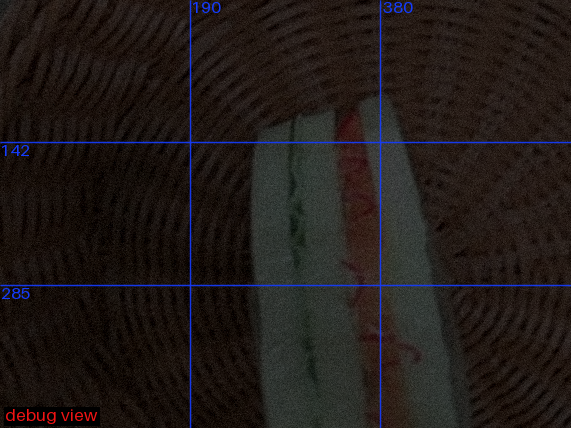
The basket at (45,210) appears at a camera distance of 11.1 inches.
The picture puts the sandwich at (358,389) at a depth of 8.6 inches.
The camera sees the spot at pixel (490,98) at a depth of 11.2 inches.
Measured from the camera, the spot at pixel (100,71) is 10.8 inches away.
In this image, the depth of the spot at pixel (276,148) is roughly 10.5 inches.
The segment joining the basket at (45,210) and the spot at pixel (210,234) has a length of 2.2 inches.
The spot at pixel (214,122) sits 11.5 inches from the camera.
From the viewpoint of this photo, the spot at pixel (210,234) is 11.7 inches away.
